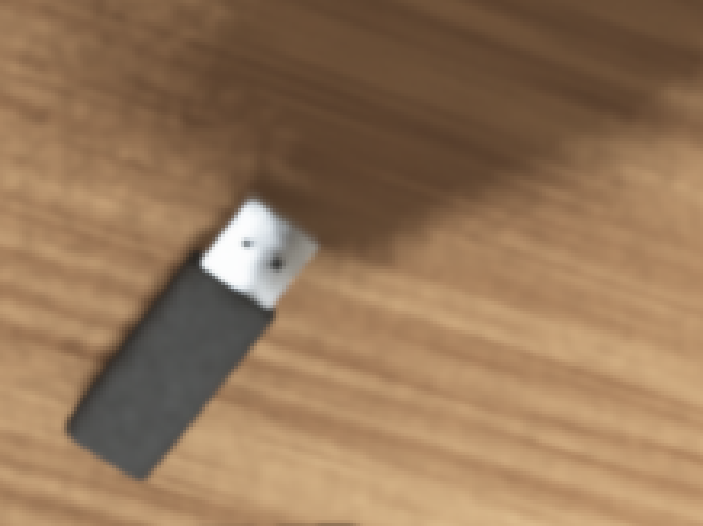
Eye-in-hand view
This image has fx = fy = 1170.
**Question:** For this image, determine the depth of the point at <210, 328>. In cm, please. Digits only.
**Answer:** 16.5

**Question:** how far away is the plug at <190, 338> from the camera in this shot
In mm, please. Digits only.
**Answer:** 165

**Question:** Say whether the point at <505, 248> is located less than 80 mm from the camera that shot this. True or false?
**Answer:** false

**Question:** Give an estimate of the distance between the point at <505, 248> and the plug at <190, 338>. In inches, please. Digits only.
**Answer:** 1.9

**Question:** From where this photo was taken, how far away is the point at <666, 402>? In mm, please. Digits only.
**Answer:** 185

